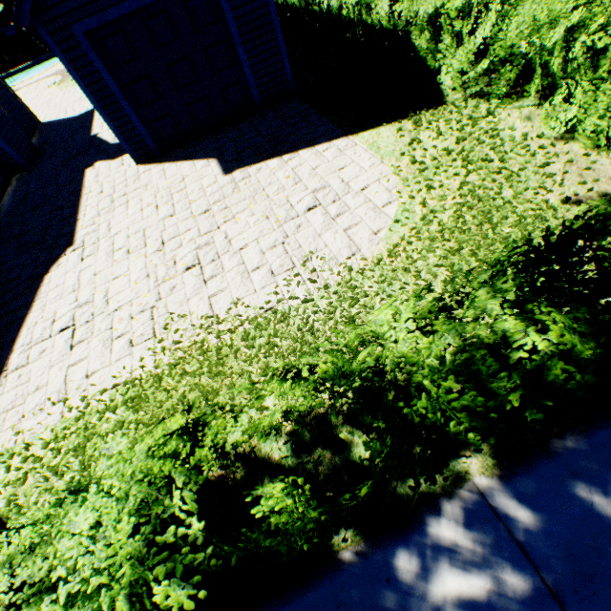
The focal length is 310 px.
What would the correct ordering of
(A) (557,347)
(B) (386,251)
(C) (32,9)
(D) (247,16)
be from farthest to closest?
(D) (247,16) → (C) (32,9) → (B) (386,251) → (A) (557,347)

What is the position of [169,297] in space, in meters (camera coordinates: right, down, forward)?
(-2.37, -0.14, 5.32)

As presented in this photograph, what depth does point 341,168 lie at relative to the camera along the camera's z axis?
247 inches

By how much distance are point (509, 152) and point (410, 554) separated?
6.03 metres

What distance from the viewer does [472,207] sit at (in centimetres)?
468

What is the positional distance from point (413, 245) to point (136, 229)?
19.7 ft

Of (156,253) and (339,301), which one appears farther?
(156,253)

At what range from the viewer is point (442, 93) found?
6.99 meters

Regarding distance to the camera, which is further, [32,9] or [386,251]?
[32,9]

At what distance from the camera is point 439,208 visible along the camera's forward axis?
15.9ft

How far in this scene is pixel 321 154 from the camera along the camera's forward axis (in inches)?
267

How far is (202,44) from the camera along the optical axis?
775cm

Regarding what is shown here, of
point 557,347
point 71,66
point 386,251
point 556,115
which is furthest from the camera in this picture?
point 71,66

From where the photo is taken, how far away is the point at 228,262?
5469 millimetres

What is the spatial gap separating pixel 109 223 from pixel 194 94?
4301mm

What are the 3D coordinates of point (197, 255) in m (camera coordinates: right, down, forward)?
(-2.06, -0.95, 5.81)

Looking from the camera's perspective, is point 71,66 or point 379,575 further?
point 71,66

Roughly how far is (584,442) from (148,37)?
10849 millimetres

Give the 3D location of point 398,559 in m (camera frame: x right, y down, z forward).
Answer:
(0.78, 2.14, 2.57)

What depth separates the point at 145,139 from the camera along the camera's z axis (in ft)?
28.3

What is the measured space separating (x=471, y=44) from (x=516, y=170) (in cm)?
307

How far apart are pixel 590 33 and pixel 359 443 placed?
6271 millimetres

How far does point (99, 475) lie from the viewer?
2.54 m
